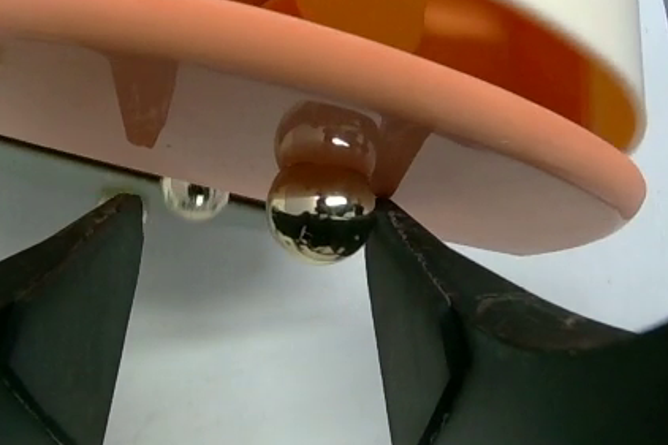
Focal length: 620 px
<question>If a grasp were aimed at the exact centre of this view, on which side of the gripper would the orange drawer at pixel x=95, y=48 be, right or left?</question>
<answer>left</answer>
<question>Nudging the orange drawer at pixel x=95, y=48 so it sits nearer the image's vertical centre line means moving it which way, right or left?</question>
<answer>right</answer>
